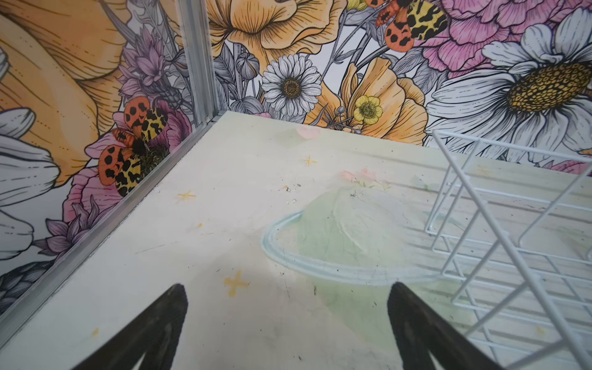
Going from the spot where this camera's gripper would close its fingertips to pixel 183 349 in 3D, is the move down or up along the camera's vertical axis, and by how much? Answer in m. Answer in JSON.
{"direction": "down", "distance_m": 0.076}

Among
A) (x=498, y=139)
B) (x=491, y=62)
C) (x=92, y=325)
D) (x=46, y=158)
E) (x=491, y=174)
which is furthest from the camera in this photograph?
(x=498, y=139)

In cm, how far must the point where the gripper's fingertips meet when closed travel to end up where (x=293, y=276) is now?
12.7

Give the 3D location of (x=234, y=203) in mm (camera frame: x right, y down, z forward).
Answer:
(-72, 32, 277)

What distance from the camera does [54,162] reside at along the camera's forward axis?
22.7cm

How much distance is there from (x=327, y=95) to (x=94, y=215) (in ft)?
1.43

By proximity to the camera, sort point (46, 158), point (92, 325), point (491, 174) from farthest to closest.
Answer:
point (491, 174) → point (46, 158) → point (92, 325)

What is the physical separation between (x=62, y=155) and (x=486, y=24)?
609mm

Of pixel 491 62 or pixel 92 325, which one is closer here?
pixel 92 325

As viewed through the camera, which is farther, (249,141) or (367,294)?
(249,141)

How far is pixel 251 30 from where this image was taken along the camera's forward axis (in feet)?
1.30

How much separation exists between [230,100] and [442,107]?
0.45 metres

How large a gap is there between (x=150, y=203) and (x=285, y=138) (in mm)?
242

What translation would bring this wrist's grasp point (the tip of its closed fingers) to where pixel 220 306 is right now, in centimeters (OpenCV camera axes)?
(-6.0, 5.8, 9.4)

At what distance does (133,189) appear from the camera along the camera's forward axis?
0.34 metres

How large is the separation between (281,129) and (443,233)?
0.31 metres

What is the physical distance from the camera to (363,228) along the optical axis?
0.871 feet

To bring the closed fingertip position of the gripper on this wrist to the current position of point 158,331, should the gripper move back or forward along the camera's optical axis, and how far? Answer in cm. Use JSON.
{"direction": "back", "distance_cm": 1.8}

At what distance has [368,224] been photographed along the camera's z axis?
0.892 ft

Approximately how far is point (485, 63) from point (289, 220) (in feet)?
1.38

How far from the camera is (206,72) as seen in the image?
1.431 ft

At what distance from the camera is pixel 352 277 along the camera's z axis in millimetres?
219

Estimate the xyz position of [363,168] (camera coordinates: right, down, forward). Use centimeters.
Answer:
(12.8, -1.6, 35.9)

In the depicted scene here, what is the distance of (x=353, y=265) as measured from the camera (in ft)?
0.75

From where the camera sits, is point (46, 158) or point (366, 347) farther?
point (46, 158)

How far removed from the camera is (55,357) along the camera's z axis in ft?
0.51

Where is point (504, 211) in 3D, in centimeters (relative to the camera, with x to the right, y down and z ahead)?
(32.7, 4.7, 31.4)
